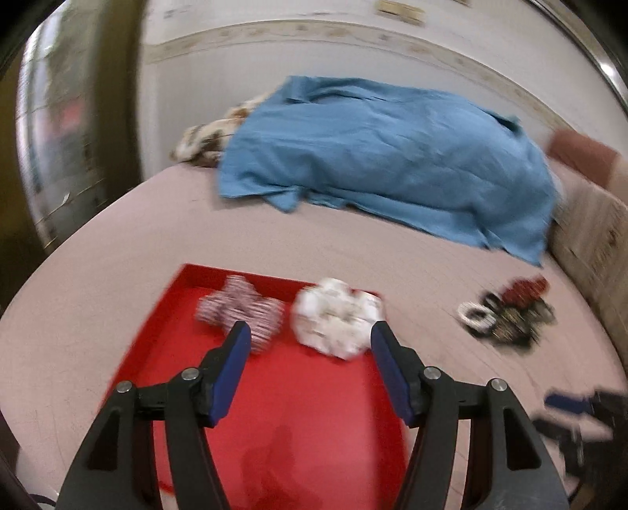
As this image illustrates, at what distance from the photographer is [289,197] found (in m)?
0.487

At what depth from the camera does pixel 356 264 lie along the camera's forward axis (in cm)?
36.9

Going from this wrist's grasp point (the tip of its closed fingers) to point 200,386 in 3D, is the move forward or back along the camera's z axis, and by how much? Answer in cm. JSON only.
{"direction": "back", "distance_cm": 5.9}

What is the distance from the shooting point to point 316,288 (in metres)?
0.234

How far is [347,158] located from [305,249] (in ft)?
0.843

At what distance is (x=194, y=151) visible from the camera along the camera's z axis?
593 mm

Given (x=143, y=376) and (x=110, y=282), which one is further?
(x=110, y=282)

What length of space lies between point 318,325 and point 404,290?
17.1 cm

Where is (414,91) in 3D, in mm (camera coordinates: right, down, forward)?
(348, -582, 613)

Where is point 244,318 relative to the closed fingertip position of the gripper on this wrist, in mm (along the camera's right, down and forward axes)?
(-62, 17, 83)

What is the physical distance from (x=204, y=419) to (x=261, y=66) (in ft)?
3.221

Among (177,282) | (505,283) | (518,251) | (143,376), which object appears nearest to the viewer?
(143,376)

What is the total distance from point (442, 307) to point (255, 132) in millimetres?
568

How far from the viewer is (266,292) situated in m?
0.267

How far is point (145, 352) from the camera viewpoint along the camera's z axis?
0.580ft

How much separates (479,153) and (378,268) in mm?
430

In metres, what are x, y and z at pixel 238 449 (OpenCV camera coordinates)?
(-0.056, 0.143, 0.138)

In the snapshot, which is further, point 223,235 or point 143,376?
point 223,235

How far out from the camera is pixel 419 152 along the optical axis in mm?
478

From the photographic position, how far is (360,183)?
0.521 m

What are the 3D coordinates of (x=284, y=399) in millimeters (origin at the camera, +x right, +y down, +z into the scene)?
(-24, 117, 183)

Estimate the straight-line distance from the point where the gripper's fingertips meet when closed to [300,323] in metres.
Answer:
0.095

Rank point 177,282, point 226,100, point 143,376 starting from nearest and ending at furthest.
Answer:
point 143,376 < point 177,282 < point 226,100

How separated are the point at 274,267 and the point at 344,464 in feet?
0.855

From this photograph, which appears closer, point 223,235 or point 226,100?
point 223,235

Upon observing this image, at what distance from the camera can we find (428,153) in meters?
0.474

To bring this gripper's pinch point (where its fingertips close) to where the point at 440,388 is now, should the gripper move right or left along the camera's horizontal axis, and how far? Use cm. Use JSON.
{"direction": "right", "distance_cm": 4.0}
